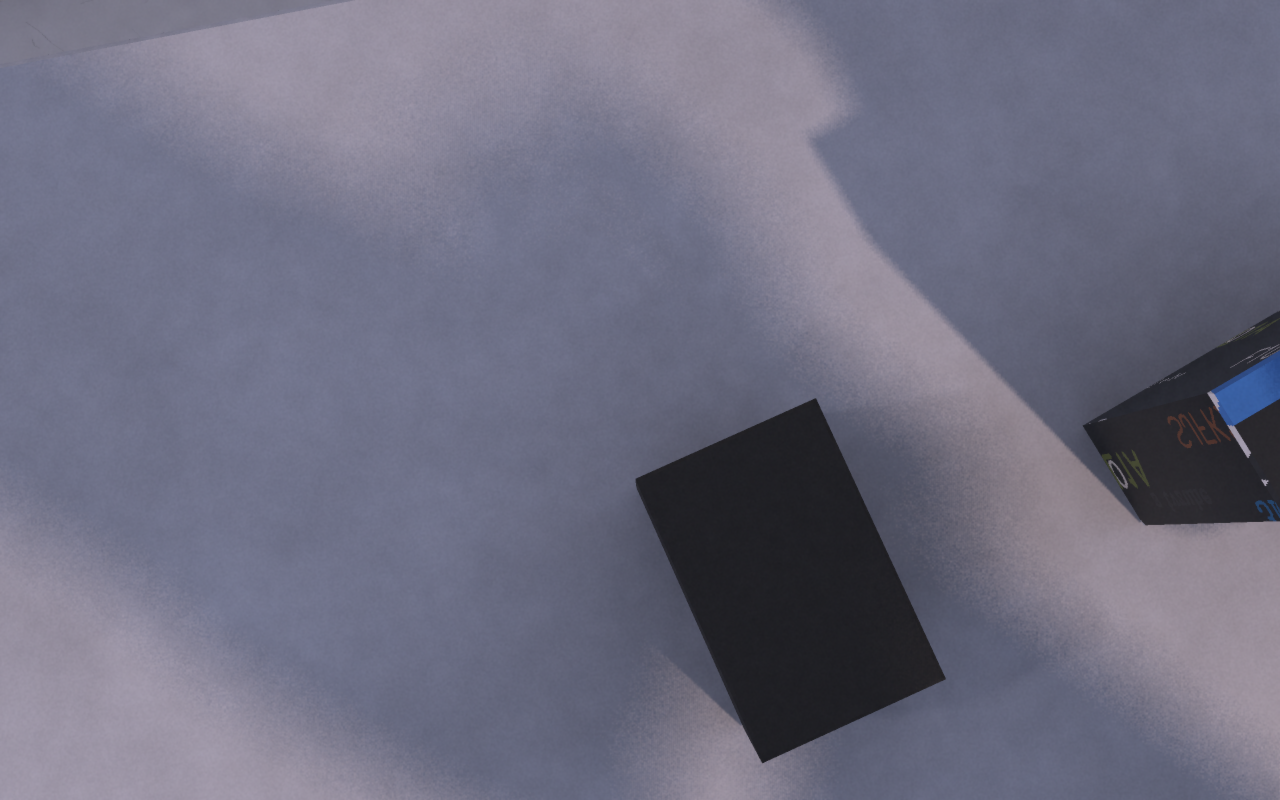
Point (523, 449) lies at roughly 0.33 m from the camera.
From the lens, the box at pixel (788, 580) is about 0.28 m away.
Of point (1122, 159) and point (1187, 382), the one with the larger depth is point (1122, 159).
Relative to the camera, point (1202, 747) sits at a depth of 0.32 m.
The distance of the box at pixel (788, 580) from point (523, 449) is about 0.08 m.
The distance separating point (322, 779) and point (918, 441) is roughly 0.16 m.
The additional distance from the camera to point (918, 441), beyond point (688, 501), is 0.05 m.
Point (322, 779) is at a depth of 0.32 m.
